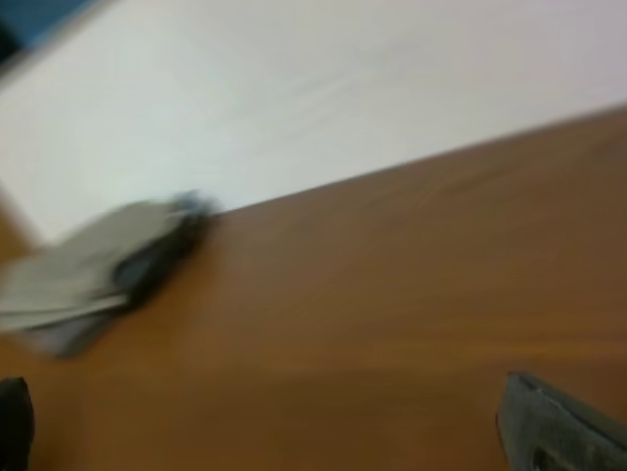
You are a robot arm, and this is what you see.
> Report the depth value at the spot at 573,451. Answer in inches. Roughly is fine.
3 in
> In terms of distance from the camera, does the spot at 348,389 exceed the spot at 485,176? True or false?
false
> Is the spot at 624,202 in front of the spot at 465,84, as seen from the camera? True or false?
true
